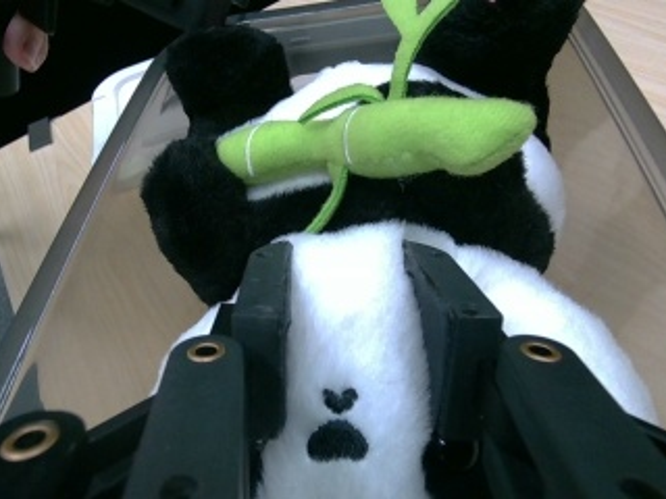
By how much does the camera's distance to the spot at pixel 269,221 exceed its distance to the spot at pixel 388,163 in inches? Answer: 1.6 inches.
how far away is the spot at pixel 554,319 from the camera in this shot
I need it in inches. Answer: 3.7 inches.
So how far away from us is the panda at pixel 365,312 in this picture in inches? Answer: 3.4 inches.
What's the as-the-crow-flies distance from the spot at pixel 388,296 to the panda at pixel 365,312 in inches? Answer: 0.2 inches.
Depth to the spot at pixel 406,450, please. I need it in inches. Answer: 3.1 inches.
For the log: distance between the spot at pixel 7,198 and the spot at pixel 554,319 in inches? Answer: 16.1 inches.
